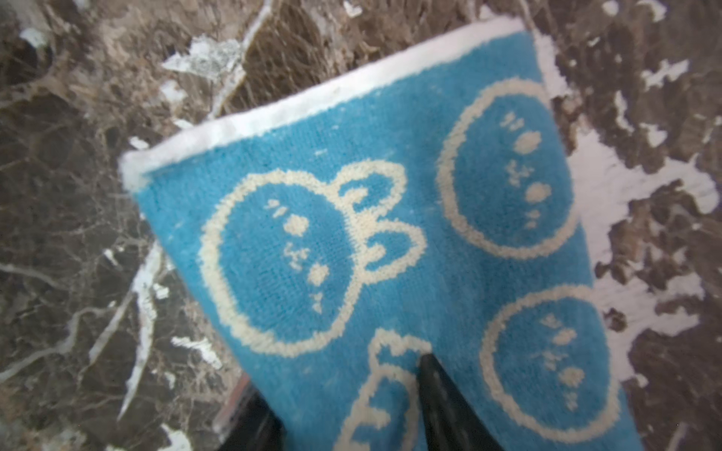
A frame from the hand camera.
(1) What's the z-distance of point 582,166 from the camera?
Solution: 0.102 m
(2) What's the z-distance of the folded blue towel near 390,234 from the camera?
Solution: 0.082 m
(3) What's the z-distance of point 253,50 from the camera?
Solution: 0.094 m
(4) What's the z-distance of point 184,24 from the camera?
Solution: 0.092 m
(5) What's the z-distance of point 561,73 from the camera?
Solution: 0.100 m
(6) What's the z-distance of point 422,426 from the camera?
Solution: 0.082 m
